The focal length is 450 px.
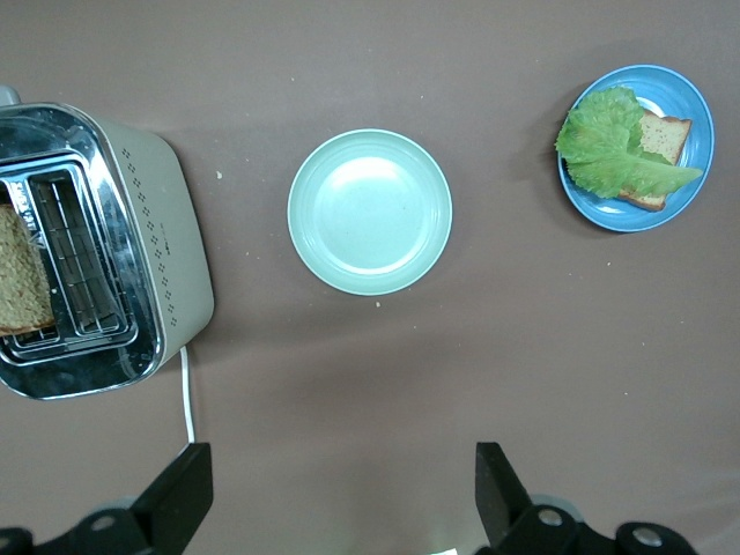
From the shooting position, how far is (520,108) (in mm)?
554

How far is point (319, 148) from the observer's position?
524mm

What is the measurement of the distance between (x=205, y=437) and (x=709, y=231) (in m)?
0.736

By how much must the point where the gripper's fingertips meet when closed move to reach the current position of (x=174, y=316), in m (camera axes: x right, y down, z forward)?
(-0.181, -0.030, 0.264)

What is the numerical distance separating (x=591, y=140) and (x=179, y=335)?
1.646 ft

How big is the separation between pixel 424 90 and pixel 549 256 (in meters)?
0.266

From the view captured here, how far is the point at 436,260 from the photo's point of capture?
562mm

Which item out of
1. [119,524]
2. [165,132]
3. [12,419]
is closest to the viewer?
[119,524]

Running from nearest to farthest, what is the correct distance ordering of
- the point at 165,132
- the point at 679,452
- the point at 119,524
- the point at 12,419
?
the point at 119,524
the point at 165,132
the point at 12,419
the point at 679,452

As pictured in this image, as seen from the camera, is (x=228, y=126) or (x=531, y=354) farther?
(x=531, y=354)

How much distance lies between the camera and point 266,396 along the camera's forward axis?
60.2 cm

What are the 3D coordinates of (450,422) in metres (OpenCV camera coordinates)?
(0.107, 0.196, 0.625)

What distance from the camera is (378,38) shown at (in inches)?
20.84

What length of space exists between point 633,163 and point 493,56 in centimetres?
21.0

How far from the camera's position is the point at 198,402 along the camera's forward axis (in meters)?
0.598

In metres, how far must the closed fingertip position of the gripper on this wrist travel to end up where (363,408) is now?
0.463

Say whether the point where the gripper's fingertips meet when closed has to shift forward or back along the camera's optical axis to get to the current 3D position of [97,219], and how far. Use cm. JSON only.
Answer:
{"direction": "forward", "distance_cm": 20.6}

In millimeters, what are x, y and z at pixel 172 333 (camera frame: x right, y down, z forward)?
(-191, 49, 423)

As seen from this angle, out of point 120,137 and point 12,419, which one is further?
point 12,419

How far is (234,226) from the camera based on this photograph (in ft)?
1.832

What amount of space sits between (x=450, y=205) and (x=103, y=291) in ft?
1.256

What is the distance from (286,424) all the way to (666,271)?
0.559 metres

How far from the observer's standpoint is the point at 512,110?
55.4cm

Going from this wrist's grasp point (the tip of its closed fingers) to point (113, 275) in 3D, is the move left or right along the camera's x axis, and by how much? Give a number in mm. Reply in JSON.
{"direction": "left", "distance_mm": 212}

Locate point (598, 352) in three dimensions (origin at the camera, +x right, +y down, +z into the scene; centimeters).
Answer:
(31.2, 9.7, 61.9)

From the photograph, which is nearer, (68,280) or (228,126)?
(68,280)

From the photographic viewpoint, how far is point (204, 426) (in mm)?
604
